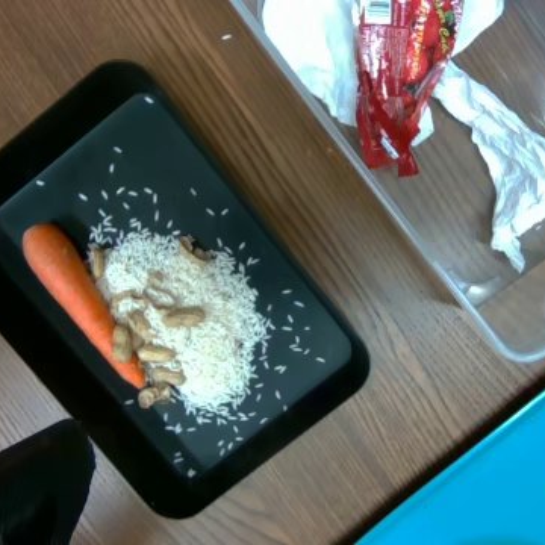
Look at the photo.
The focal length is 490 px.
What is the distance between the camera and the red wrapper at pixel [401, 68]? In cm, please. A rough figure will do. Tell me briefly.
Close to 32 centimetres.

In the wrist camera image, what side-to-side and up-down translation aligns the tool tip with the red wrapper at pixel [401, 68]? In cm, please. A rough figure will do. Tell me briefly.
That's 5 centimetres to the right and 5 centimetres up.

